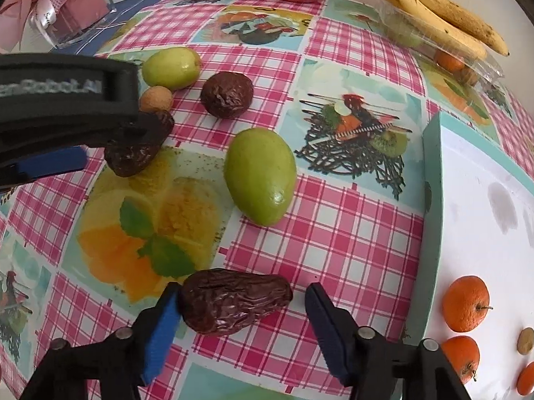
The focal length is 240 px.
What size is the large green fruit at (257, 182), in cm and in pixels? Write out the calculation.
Actual size ≈ 4.9 cm
Opposite edges: (250, 219), (268, 129)
Size in the image = √((268 − 250)² + (219 − 129)²) = 92 px
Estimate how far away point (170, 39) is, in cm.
20.3
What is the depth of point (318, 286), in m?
0.110
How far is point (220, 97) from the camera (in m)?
0.137
